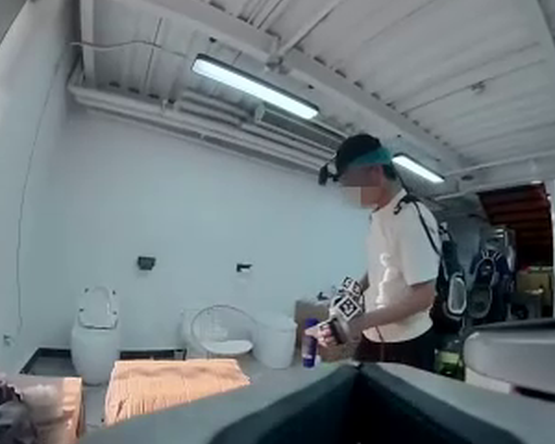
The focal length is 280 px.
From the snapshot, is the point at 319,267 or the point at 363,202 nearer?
the point at 363,202

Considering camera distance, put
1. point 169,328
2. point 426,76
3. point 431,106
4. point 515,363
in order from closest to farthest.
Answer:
point 515,363, point 426,76, point 431,106, point 169,328

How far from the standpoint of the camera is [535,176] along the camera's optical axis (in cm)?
302.0

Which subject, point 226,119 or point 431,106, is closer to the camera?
point 431,106

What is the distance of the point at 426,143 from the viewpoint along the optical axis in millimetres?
3082

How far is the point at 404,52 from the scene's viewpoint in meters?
1.98

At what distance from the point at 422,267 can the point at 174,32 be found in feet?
8.64

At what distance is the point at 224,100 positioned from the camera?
3.17 metres

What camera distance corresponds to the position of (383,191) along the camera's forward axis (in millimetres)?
995

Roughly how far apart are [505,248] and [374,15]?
154.63 inches

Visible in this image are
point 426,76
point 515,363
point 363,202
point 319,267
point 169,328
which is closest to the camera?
point 515,363

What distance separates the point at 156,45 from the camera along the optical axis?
7.727ft

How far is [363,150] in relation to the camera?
98.2cm

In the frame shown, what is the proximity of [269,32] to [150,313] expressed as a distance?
2.98m

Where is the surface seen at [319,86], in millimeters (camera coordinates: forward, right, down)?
(2388, 329, -1235)

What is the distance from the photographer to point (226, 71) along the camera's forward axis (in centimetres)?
218.1

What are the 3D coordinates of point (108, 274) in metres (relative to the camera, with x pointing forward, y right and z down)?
(2.861, -1.789, 0.526)

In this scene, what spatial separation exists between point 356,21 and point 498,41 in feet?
3.76

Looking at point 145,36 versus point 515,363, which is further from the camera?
point 145,36

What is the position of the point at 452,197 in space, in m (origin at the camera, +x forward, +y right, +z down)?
(4.239, 3.026, -0.471)

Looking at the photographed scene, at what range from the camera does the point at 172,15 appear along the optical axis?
1772mm

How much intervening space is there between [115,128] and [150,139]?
410mm

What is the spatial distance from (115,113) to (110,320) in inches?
82.73
